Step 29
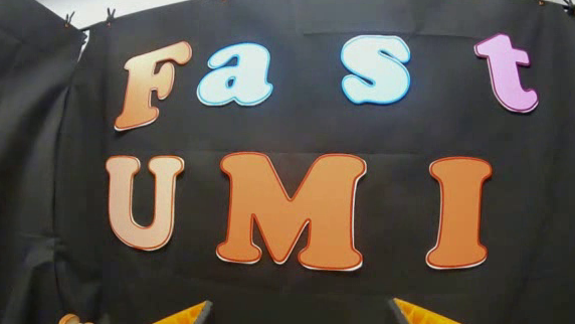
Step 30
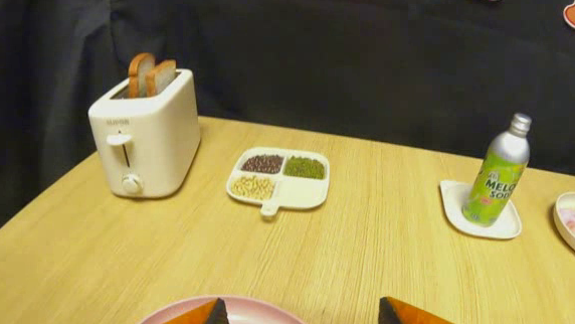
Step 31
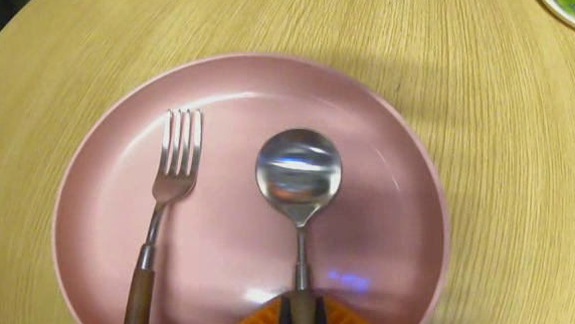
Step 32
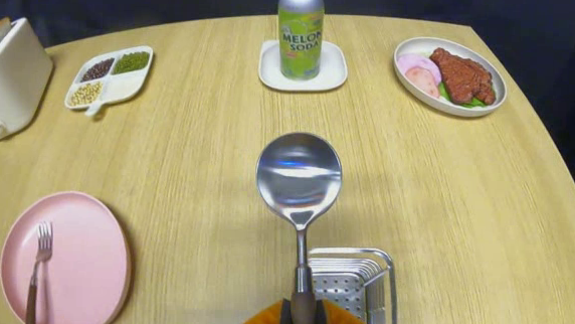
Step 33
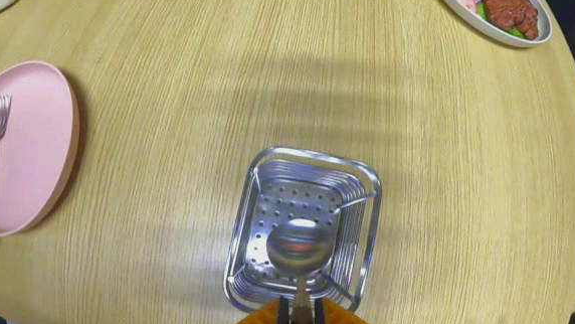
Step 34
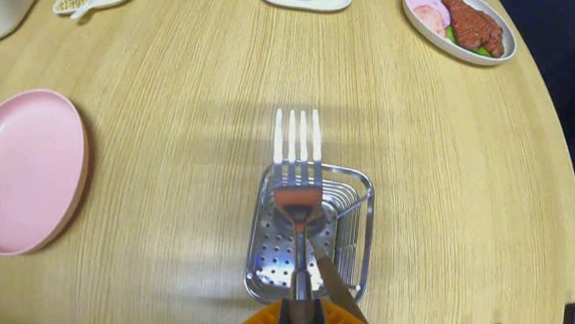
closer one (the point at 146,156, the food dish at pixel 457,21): the point at 146,156
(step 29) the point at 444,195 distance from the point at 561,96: 512 mm
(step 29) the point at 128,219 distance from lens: 915 mm
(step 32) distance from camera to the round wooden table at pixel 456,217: 335 mm
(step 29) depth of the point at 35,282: 811 mm
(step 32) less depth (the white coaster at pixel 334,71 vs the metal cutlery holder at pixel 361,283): the metal cutlery holder
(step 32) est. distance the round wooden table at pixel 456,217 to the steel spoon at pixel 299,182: 264 mm
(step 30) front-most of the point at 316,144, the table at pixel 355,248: the table at pixel 355,248
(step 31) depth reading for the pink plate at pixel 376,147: 179 mm
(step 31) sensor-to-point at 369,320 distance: 141 mm
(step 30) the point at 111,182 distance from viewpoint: 487 mm
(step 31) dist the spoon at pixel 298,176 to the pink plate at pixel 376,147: 50 mm
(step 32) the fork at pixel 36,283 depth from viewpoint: 290 mm
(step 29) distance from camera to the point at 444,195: 716 mm
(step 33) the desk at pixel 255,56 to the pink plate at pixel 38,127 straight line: 246 mm
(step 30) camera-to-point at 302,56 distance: 741 mm
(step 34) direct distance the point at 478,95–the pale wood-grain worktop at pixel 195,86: 345 mm
